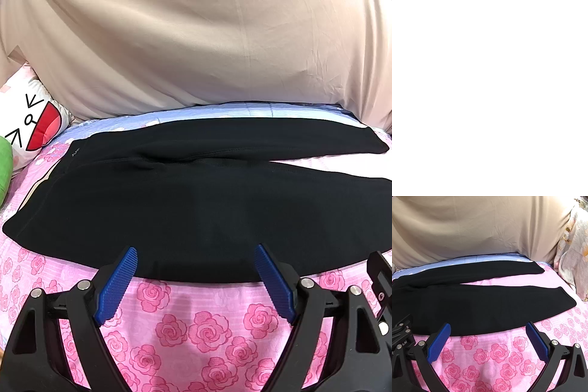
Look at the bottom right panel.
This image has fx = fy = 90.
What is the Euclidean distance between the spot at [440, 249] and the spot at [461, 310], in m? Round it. Around 0.40 m, point to point.
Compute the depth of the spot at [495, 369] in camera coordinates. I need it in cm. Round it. It's roughly 13 cm from the lens.
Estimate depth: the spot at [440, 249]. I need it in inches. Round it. Somewhere near 17 in.
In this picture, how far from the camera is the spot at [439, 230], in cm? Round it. About 33 cm.
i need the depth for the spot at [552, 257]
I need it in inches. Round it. 20 in or so.
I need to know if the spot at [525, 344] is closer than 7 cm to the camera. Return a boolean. False
